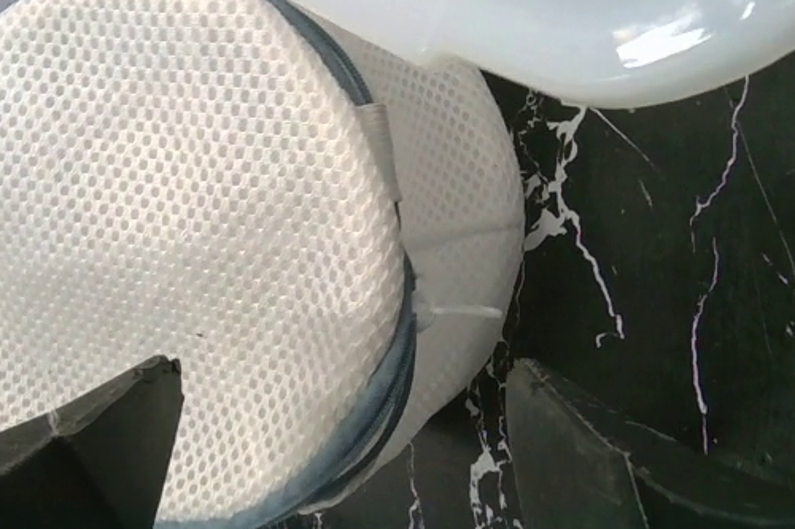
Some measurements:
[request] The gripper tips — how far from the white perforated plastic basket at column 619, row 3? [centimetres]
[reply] 10 cm
